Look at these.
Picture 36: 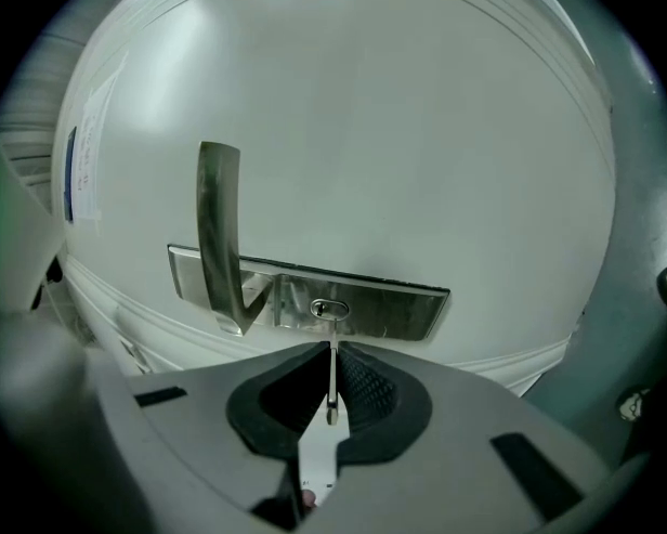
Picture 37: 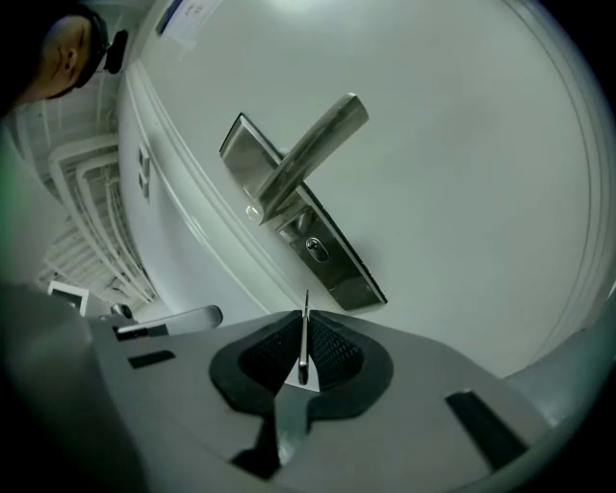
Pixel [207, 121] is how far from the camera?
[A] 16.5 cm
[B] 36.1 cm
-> A
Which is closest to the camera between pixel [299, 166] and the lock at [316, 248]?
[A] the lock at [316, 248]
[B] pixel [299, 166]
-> B
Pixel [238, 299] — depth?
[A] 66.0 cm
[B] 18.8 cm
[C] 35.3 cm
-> C
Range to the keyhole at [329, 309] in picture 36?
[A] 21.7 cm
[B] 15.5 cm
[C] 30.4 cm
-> B
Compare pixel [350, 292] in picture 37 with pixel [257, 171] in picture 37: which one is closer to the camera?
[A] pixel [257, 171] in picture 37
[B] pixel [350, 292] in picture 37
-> A
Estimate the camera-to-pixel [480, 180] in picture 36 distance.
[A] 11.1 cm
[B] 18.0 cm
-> A
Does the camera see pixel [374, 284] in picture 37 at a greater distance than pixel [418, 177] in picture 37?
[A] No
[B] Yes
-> B
